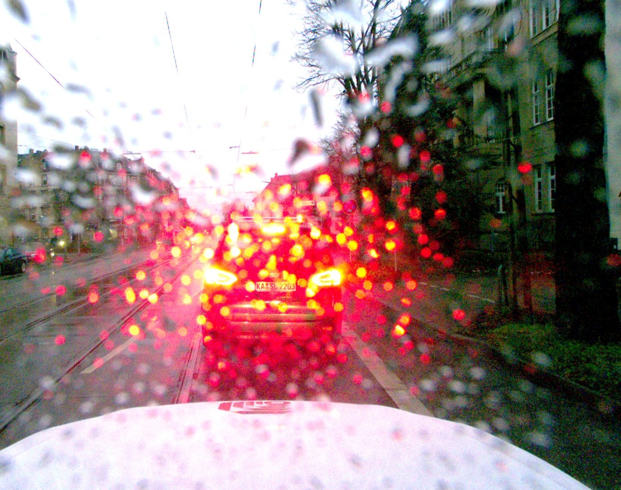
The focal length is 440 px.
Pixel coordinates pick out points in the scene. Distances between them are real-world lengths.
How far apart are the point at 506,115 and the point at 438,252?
1109 centimetres

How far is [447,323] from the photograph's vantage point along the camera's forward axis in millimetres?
8081

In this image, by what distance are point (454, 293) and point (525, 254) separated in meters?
4.49

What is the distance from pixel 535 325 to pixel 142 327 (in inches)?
233

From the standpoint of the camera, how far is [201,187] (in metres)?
37.7

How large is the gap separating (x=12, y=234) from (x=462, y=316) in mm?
37827

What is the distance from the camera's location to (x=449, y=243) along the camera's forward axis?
17.3 meters

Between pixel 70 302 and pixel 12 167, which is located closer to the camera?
pixel 70 302

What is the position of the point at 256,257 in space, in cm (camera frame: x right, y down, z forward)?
(-68, 15, 529)

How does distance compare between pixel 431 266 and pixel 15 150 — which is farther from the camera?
pixel 15 150

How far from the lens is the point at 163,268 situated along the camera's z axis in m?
45.4

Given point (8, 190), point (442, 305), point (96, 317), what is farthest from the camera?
point (8, 190)

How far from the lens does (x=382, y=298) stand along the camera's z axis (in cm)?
1140

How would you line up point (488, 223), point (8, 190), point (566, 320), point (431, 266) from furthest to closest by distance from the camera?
point (8, 190) > point (488, 223) > point (431, 266) > point (566, 320)

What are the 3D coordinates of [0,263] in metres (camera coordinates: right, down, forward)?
(-14.84, 0.89, 19.25)

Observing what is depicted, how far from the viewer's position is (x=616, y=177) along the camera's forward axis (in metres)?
18.9

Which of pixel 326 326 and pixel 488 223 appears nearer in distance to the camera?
pixel 326 326

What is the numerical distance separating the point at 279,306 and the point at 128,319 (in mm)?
4009

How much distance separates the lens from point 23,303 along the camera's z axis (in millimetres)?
10011

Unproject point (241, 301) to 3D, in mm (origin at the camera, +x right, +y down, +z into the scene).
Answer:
(-860, 664, 5248)

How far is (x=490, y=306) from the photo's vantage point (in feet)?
30.8

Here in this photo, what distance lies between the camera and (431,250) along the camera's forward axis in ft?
59.4

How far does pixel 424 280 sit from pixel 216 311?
9.94m
